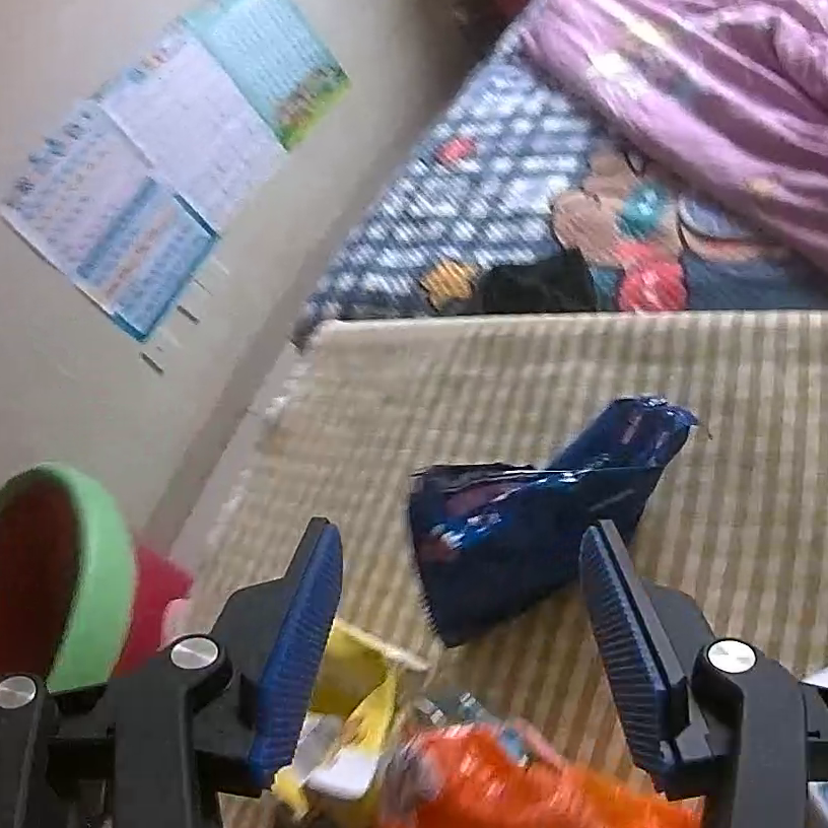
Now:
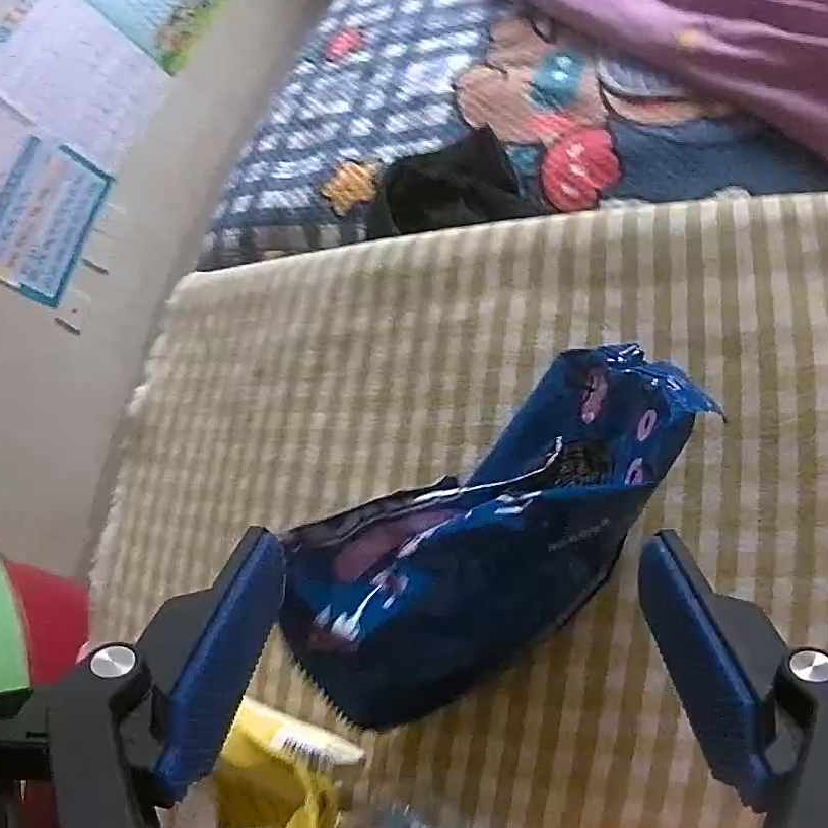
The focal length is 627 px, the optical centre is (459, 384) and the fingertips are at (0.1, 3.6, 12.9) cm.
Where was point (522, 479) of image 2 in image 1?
[578, 466]
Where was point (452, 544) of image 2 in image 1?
[527, 499]
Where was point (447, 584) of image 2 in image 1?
[523, 526]
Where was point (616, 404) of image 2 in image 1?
[644, 431]
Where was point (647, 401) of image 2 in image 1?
[664, 425]
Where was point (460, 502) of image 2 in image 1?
[536, 475]
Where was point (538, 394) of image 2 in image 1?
[594, 426]
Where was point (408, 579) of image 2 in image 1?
[499, 515]
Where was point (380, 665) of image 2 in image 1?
[461, 581]
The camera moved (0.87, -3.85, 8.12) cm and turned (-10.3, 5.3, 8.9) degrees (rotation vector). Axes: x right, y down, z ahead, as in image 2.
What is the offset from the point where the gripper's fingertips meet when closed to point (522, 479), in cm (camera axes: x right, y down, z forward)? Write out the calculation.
Same point in image 1: (578, 466)
Lens distortion: small
Without the rotation = (578, 466) rotated by (10.3, -5.3, -8.9) degrees = (521, 338)
Shift in y = 338 − 479 = -141 px
Pixels from centre = 338 − 384 = -46 px
Depth = (focal length × move down − pixels from centre × move ahead) / shift = (627 × (-3.85) − (-46) × 8.12) / (-141) = (-2413.95 − (-373.52)) / (-141) = -2040.43 / (-141) = 14.5 cm
Right of the camera = (x − centre x) × depth / focal length = (522 − 459) × 14.5 / 627 = 1.5 cm
Down from the camera = (y − centre y) × depth / focal length = (479 − 384) × 14.5 / 627 = 2.2 cm
From the fingertips = (right, down, depth) − fingertips = (1.5, 2.2, 14.5) − (0.1, 3.6, 12.9) = (1.4, -1.4, 1.6) cm
Would the fingertips close on that exact spot? no
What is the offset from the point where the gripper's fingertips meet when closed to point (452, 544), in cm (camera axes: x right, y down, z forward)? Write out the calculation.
Same point in image 1: (527, 499)
Lens distortion: small
Without the rotation = (527, 499) rotated by (10.3, -5.3, -8.9) degrees = (476, 378)
Shift in y = 378 − 544 = -166 px
Pixels from centre = 378 − 384 = -6 px
Depth = (focal length × move down − pixels from centre × move ahead) / shift = (627 × (-3.85) − (-6) × 8.12) / (-166) = (-2413.95 − (-48.72)) / (-166) = -2365.23 / (-166) = 14.2 cm
Right of the camera = (x − centre x) × depth / focal length = (452 − 459) × 14.2 / 627 = -0.2 cm
Down from the camera = (y − centre y) × depth / focal length = (544 − 384) × 14.2 / 627 = 3.6 cm
From the fingertips = (right, down, depth) − fingertips = (-0.2, 3.6, 14.2) − (0.1, 3.6, 12.9) = (-0.3, 0.0, 1.3) cm
Would the fingertips close on that exact spot? maybe
